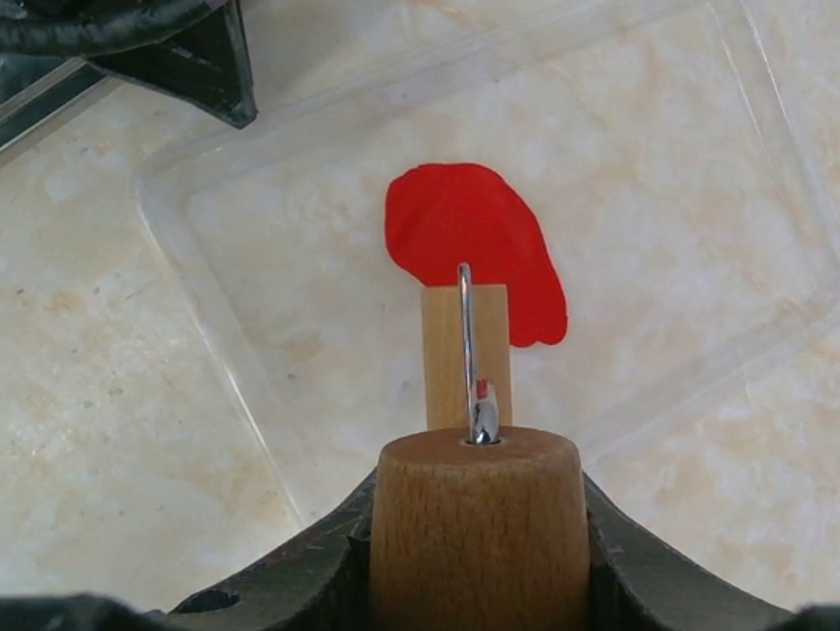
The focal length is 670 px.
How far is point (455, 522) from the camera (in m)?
0.088
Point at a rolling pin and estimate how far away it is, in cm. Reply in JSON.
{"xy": [480, 521], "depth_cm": 8.8}
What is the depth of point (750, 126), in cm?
43.8
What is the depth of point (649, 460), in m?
0.419
